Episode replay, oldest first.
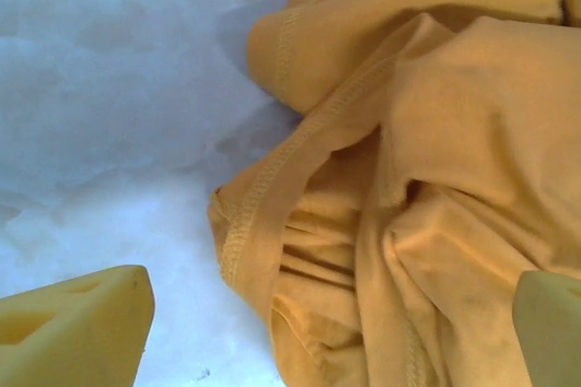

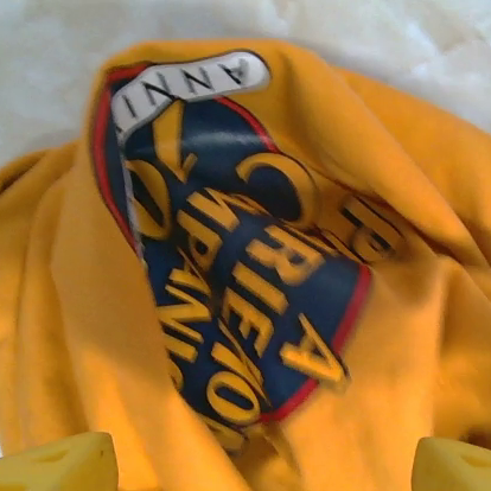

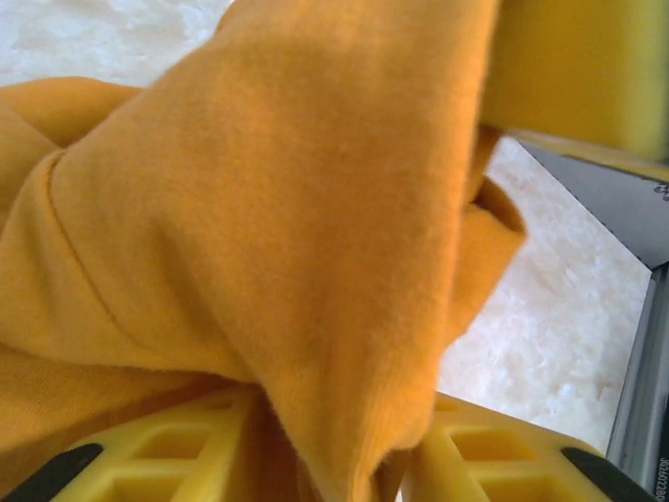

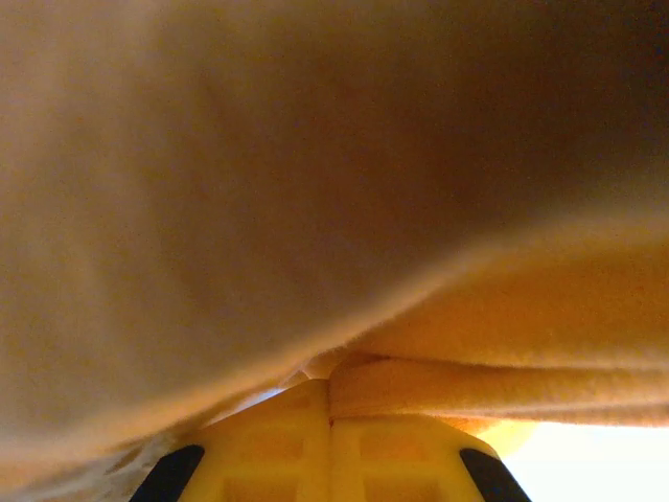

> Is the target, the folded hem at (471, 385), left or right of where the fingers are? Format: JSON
{"result": "right"}
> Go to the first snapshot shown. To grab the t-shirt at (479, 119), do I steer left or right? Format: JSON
{"result": "right"}
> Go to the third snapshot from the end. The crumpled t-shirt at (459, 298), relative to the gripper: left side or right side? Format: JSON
{"result": "right"}
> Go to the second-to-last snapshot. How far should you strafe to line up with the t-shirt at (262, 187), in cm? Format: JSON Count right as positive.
{"right_cm": -1.0}
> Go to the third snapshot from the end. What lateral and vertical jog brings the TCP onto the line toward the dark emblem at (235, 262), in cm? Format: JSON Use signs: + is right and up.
{"right_cm": -1.1, "up_cm": 0.6}
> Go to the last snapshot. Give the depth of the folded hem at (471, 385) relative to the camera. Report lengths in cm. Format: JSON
{"result_cm": 7.0}
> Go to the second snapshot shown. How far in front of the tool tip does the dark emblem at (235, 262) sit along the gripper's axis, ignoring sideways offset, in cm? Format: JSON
{"result_cm": 8.8}
